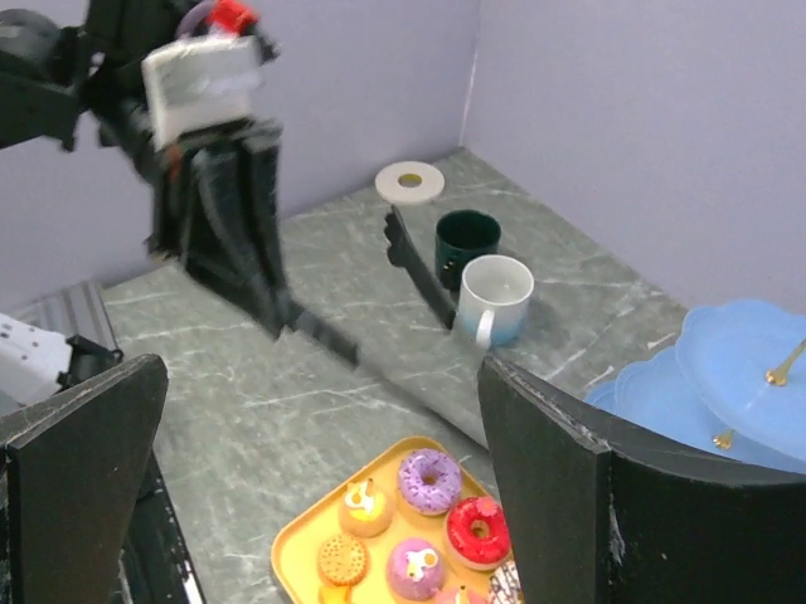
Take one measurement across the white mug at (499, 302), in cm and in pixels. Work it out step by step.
Actual size ≈ 8.0 cm
Edge pixels: (460, 298), (526, 306)
Size in the image = √((526 − 460)² + (306 − 298)²) = 66 px
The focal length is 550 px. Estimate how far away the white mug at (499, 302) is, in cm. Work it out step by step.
Depth = focal length × actual size ÷ size in the image = 550 × 8.0 ÷ 66 = 66.7 cm
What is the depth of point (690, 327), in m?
0.463
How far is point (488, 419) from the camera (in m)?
0.138
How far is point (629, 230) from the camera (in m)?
0.793
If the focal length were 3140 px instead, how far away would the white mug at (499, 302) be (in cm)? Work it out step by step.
Depth = focal length × actual size ÷ size in the image = 3140 × 8.0 ÷ 66 = 380.6 cm
